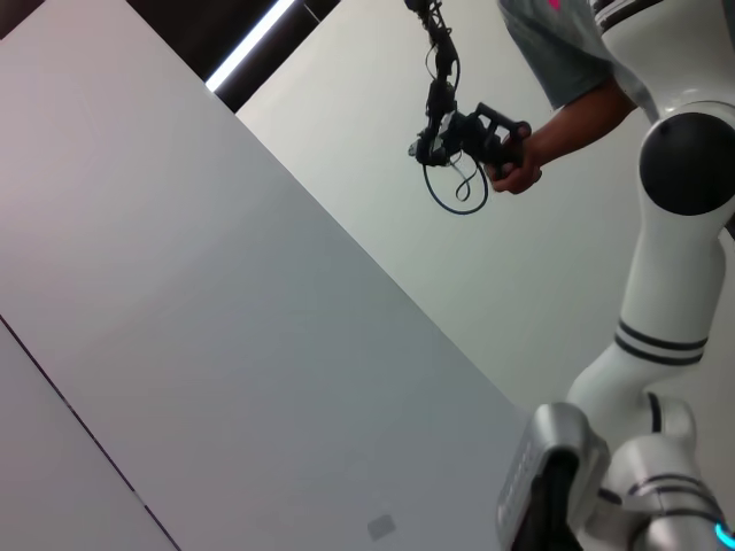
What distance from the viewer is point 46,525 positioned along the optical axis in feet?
2.73

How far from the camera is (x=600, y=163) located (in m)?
2.17

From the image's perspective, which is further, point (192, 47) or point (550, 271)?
point (192, 47)

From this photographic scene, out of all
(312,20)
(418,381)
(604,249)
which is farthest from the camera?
(312,20)

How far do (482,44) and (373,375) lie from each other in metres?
1.80

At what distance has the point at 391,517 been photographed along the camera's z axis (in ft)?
2.61

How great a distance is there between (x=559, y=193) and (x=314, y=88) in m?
0.90

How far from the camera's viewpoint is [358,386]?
2.705ft

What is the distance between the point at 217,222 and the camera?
88.0 cm

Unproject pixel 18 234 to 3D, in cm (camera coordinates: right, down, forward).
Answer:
(-43.9, -5.7, 91.0)

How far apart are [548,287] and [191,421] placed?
4.937 feet

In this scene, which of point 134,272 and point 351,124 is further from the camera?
point 351,124

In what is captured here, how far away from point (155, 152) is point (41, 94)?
0.599 ft

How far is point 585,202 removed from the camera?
2.16 meters

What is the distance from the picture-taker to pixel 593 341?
2074mm

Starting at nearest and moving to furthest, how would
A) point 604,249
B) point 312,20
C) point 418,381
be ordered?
point 418,381, point 604,249, point 312,20

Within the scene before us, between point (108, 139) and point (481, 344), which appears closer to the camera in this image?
point (108, 139)

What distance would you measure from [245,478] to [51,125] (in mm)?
525

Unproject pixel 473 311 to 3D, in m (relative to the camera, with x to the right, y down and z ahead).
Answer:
(0.350, 0.101, 2.145)

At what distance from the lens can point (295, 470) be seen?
0.82 m

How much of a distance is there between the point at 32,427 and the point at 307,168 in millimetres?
1599

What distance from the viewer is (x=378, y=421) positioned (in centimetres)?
81.5

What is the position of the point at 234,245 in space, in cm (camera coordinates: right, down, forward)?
(-15.6, -4.2, 87.2)
